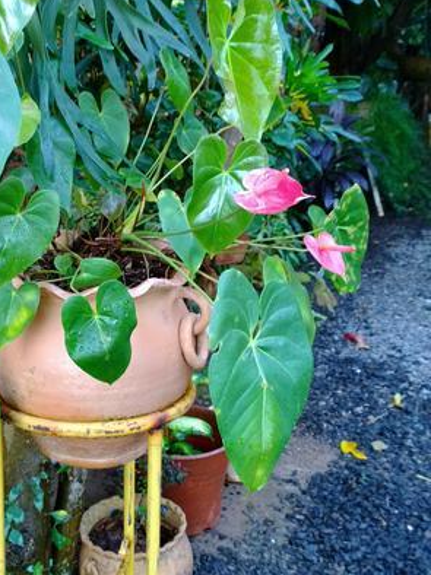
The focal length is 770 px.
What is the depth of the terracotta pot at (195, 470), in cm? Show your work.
Edges: (207, 408), (187, 534)
Real size: about 31.4 cm
Size in the image = sqrt((207 - 187)^2 + (534 - 408)^2) = 128 px
Distance = focal length * real size / size in the image = 770 * 31.4 / 128 = 188.9 cm
